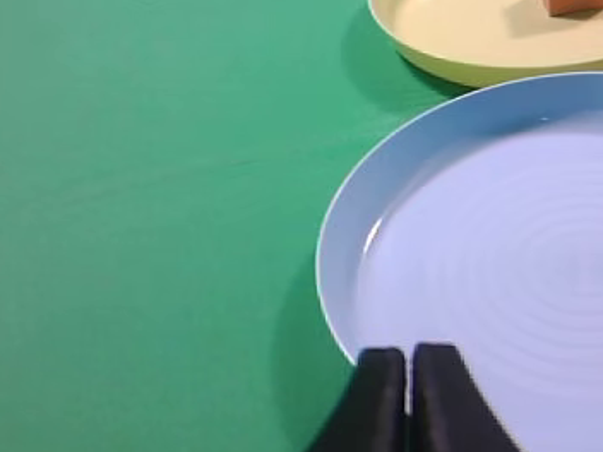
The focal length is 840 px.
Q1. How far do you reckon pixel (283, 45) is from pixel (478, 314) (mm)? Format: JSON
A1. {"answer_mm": 242}

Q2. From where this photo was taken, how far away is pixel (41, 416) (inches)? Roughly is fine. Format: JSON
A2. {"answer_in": 13}

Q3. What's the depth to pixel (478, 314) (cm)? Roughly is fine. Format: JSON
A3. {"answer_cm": 30}

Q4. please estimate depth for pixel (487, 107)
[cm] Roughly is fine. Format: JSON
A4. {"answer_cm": 37}

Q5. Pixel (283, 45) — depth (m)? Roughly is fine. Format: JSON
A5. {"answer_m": 0.49}

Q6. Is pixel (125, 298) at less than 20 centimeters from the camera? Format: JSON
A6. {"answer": false}

